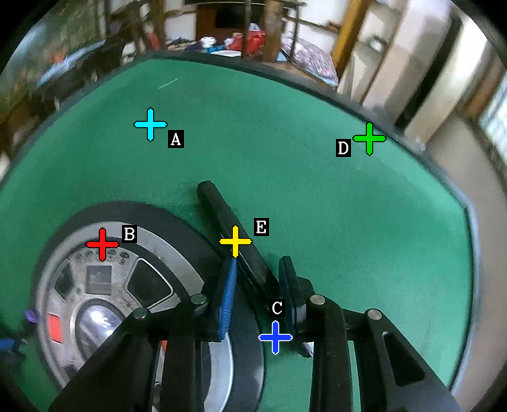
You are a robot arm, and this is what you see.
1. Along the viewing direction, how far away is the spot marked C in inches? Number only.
4.2
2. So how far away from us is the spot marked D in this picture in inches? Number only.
9.2
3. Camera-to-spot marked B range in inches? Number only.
4.5
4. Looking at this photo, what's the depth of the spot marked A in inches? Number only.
7.2
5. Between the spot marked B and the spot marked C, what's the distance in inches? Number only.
5.6
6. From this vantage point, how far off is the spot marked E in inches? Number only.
4.8
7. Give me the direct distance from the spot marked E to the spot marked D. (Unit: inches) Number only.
9.8
